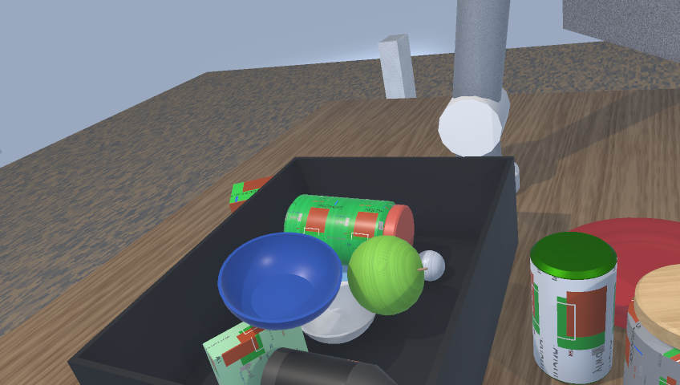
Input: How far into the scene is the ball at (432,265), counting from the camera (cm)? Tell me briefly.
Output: Its depth is about 60.3 cm.
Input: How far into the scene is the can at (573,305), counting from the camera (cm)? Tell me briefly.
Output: Its depth is about 41.7 cm.
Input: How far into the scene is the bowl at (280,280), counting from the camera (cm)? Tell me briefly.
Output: Its depth is about 53.3 cm.
